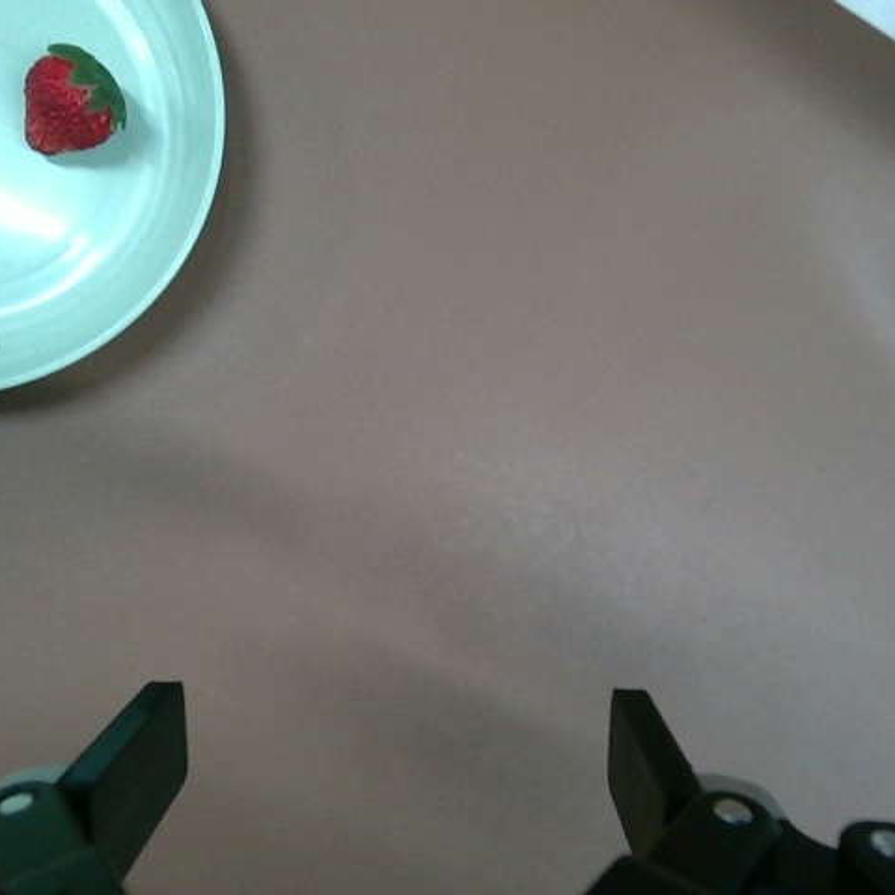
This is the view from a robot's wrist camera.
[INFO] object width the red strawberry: 3.1 centimeters
